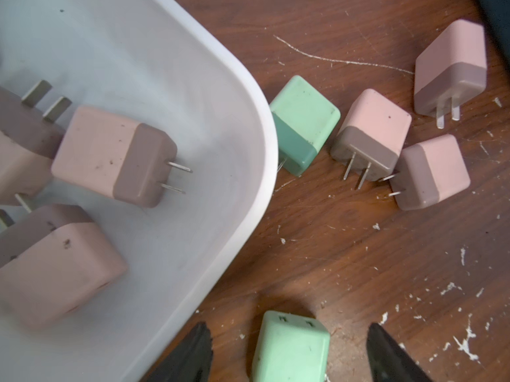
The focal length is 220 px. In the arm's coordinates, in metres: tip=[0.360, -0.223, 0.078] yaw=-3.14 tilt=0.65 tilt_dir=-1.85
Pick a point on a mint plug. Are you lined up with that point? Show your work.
Mint plug: pixel (290, 349)
Going straight down, the gripper lands at: (268, 293)
Offset right in the picture: about 0.010 m
Offset up in the picture: about -0.023 m
Picture right, in the arm's axes = (cos(yaw), sin(yaw)) = (cos(-3.14), sin(-3.14)) = (-1.000, -0.002)
Picture up, in the arm's axes = (-sin(yaw), cos(yaw)) = (0.002, -1.000)
Move = offset right * picture right + offset up * picture up = 0.010 * (-1.000, -0.002) + (-0.023) * (0.002, -1.000) = (-0.010, 0.023) m
New position = tip + move = (0.360, -0.223) + (-0.010, 0.023) = (0.350, -0.200) m
Distance to move = sqrt((-0.010)^2 + 0.023^2) = 0.025 m
Lined up (within 0.02 m)? 0.025 >= 0.02, so no
